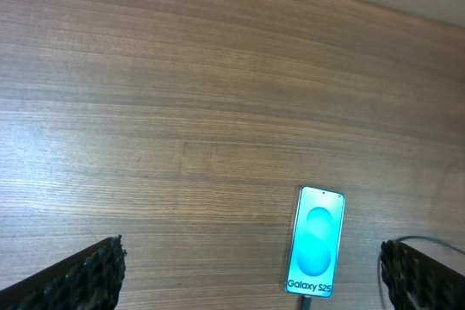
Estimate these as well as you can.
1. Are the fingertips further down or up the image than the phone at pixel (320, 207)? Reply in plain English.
The fingertips are further down in the image.
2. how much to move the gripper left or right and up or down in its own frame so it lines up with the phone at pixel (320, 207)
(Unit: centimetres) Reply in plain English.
The in-plane displacement from the gripper axis to the phone at pixel (320, 207) amounts to 8.9 cm right and 17.1 cm down.
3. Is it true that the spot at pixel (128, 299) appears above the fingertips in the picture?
No.
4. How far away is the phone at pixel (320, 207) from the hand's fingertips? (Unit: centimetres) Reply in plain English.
Measured from the fingertips, the phone at pixel (320, 207) is 32.1 cm away.
